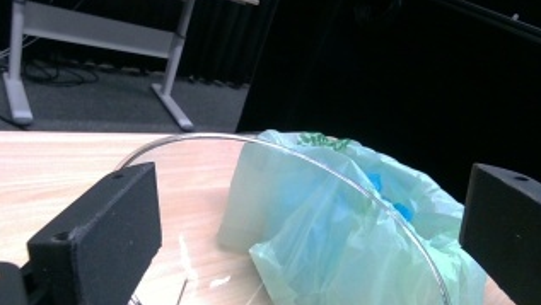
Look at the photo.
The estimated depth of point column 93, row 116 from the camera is 181 cm.
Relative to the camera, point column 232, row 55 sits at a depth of 271 cm.
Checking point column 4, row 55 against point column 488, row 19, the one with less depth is point column 488, row 19.
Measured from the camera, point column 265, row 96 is 175 cm away.
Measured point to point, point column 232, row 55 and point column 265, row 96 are 108 cm apart.
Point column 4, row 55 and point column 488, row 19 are 219 cm apart.
